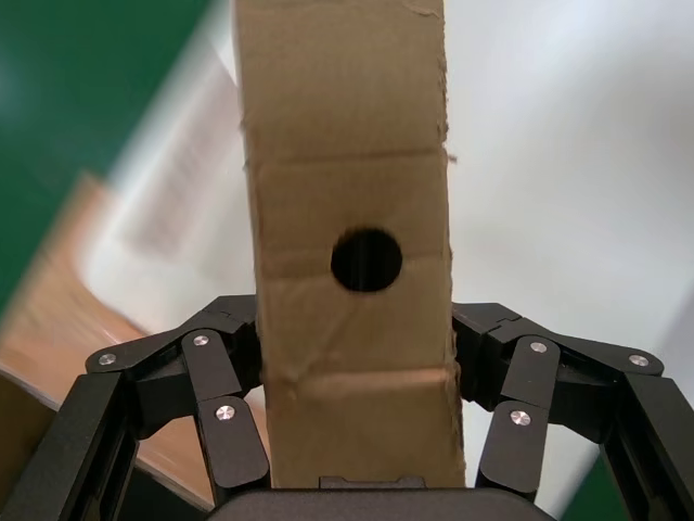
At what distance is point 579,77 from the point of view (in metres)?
0.534

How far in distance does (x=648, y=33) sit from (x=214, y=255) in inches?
21.20

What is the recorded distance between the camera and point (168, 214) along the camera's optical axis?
549 mm

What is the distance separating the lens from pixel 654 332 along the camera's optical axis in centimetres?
54.5

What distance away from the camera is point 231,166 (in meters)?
0.555

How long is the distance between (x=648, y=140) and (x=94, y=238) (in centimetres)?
63.7

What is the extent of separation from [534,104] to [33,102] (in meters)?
0.582

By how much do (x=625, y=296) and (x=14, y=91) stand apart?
0.748 meters

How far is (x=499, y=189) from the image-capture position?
531mm

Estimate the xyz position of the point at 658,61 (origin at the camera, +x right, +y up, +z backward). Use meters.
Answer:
(0.336, 0.215, -0.538)

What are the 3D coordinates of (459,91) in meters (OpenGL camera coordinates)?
(0.121, 0.184, -0.527)

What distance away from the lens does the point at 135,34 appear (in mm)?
549

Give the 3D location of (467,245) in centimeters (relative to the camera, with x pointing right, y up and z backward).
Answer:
(13.2, 1.6, -53.1)

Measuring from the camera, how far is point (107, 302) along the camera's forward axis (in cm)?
54.0

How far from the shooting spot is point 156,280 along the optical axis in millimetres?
542

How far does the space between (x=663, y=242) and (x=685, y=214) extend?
0.126 feet

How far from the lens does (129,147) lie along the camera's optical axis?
21.62 inches

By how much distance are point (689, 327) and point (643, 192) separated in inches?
6.15
